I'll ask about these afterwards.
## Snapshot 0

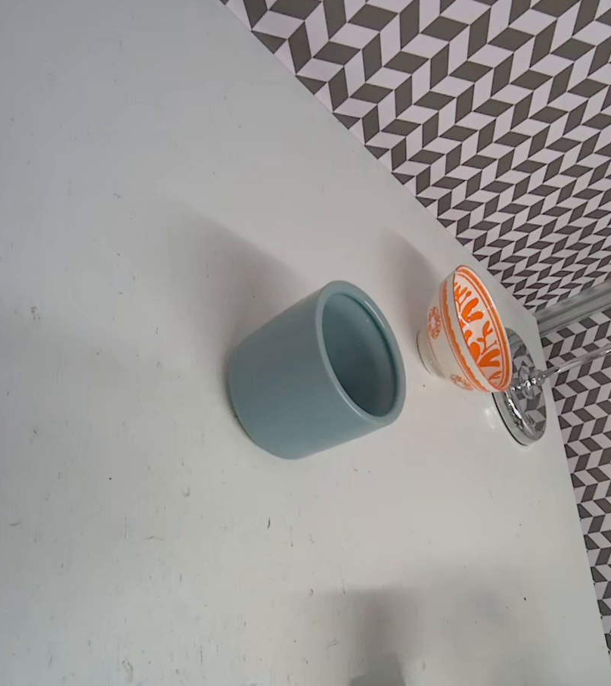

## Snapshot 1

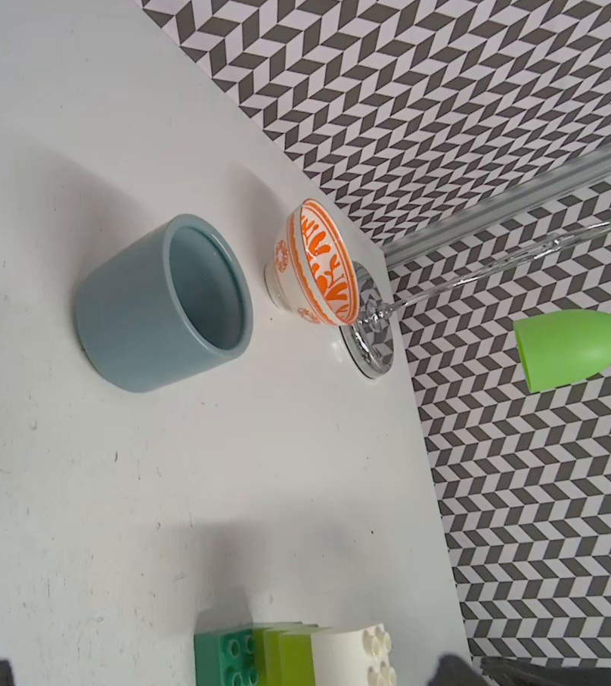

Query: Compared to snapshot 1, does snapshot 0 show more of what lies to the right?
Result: no
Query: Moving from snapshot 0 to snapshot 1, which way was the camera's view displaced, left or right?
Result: right
